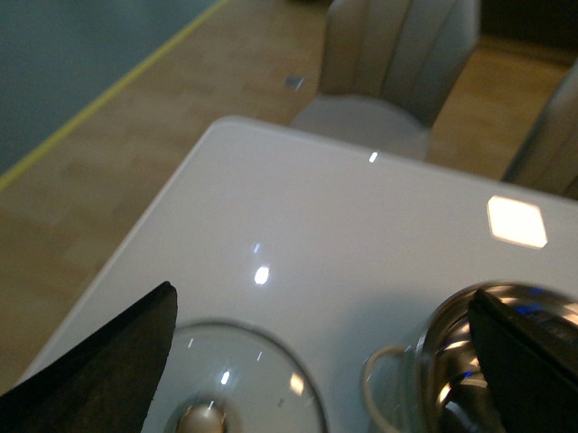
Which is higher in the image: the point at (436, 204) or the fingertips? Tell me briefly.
The point at (436, 204) is higher in the image.

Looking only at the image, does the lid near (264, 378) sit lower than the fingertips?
Yes.

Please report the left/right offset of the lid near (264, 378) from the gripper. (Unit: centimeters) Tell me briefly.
About 3.5 centimetres to the left.

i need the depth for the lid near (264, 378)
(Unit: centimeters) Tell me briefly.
38.7 centimetres, roughly.

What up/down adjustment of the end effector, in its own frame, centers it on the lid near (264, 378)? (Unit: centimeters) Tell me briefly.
Approximately 27.0 centimetres down.

